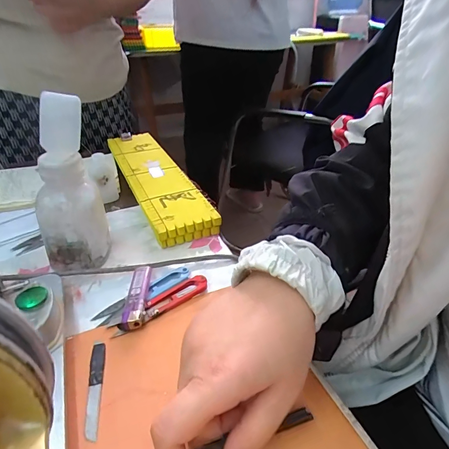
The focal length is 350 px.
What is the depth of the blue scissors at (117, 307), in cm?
34.4
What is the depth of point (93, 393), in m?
0.262
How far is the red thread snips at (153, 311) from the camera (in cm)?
32.8
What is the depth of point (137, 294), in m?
0.325
